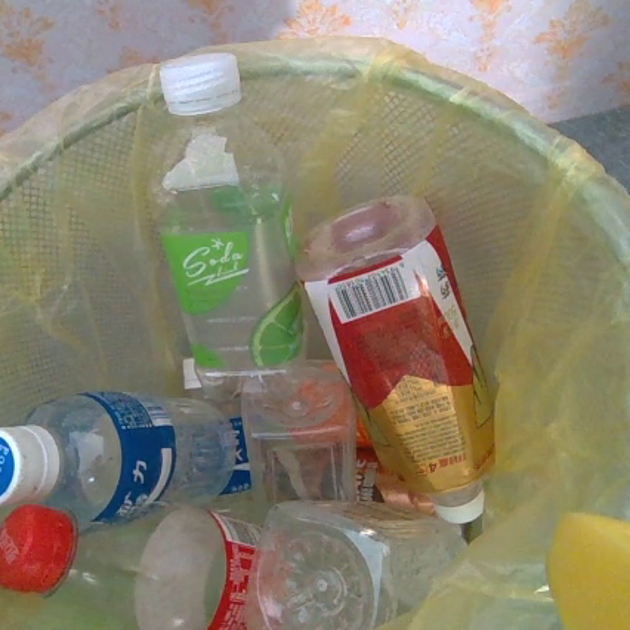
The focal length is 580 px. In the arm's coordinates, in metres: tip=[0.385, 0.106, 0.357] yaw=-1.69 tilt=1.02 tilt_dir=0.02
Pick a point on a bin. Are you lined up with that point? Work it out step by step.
Bin: at (33, 268)
Spot straight below the gripper: (349, 611)
Offset right in the picture ≈ -0.131 m
Offset up in the picture ≈ 0.142 m
Picture right, in the arm's axes = (cos(yaw), sin(yaw)) = (cos(-1.69), sin(-1.69)) = (-0.119, -0.993)
Picture up, in the arm's axes = (-sin(yaw), cos(yaw)) = (0.993, -0.119)
Move = offset right × picture right + offset up × picture up = -0.131 × (-0.119, -0.993) + 0.142 × (0.993, -0.119) = (0.157, 0.113) m
Target = tip + move = (0.385, 0.106) + (0.157, 0.113) = (0.542, 0.219) m
Length of the move = √(0.157² + 0.113²) = 0.193 m
Lined up (within 0.02 m)? 0.193 ≥ 0.02, so no
